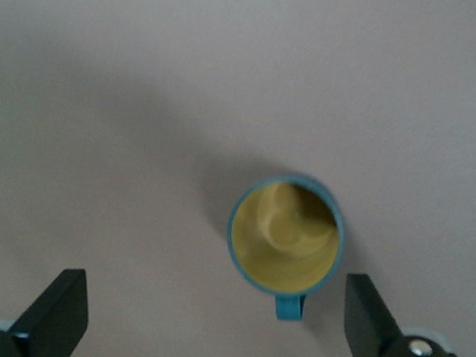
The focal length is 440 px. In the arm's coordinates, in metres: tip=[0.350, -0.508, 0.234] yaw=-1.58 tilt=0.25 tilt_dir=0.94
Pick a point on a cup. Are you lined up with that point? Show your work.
Cup: pixel (285, 234)
Spot straight below the gripper: (287, 212)
Gap right in the image ≈ -0.002 m
Gap up in the image ≈ -0.018 m
Image right, in the arm's axes = (cos(yaw), sin(yaw)) = (cos(-1.58), sin(-1.58)) = (-0.009, -1.000)
Image up, in the arm's axes = (-sin(yaw), cos(yaw)) = (1.000, -0.009)
Move = gap right × image right + gap up × image up = -0.002 × (-0.009, -1.000) + (-0.018) × (1.000, -0.009) = (-0.018, 0.002) m
Target = tip + move = (0.350, -0.508) + (-0.018, 0.002) = (0.332, -0.506) m
Distance to move = √((-0.018)² + 0.002²) = 0.018 m
Lined up (within 0.02 m)? 0.018 < 0.02, so yes
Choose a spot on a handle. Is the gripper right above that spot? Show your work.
Handle: pixel (290, 306)
Spot straight below the gripper: (287, 212)
Gap right in the image ≈ 0.010 m
Gap up in the image ≈ -0.057 m
Image right, in the arm's axes = (cos(yaw), sin(yaw)) = (cos(-1.58), sin(-1.58)) = (-0.009, -1.000)
Image up, in the arm's axes = (-sin(yaw), cos(yaw)) = (1.000, -0.009)
Move = gap right × image right + gap up × image up = 0.010 × (-0.009, -1.000) + (-0.057) × (1.000, -0.009) = (-0.057, -0.009) m
Target = tip + move = (0.350, -0.508) + (-0.057, -0.009) = (0.293, -0.517) m
Distance to move = √((-0.057)² + (-0.009)²) = 0.058 m
Lined up (within 0.02 m)? 0.058 ≥ 0.02, so no
